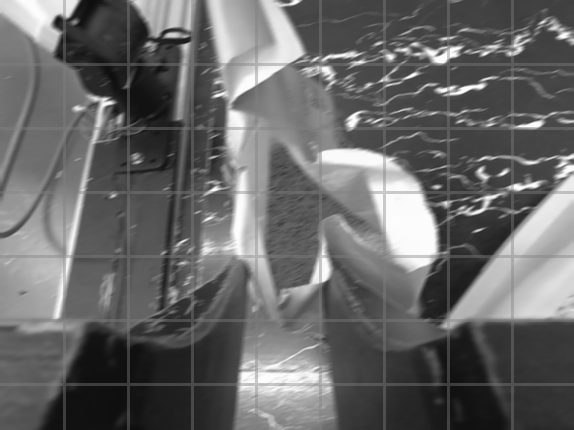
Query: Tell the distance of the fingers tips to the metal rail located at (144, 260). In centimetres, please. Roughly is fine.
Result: The distance separating the metal rail located at (144, 260) from the fingertips is 30 cm.
